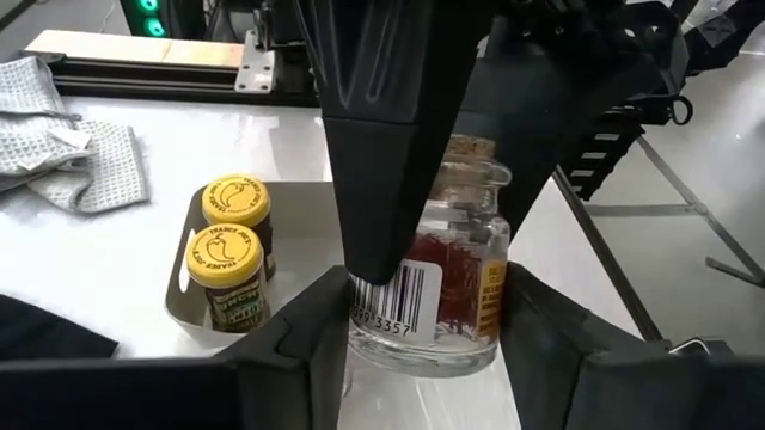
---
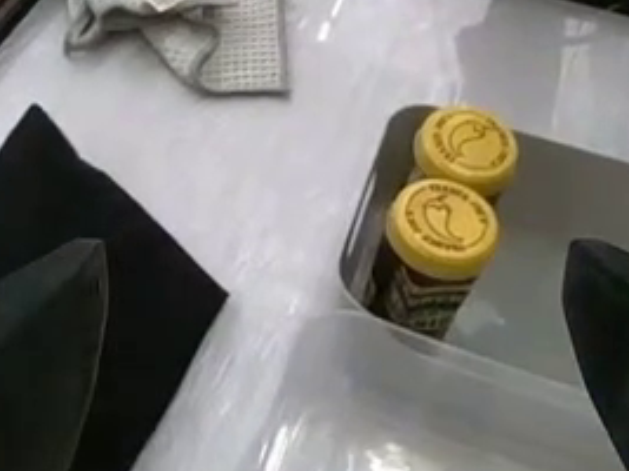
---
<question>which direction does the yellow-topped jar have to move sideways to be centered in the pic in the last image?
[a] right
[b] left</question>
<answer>[b]</answer>
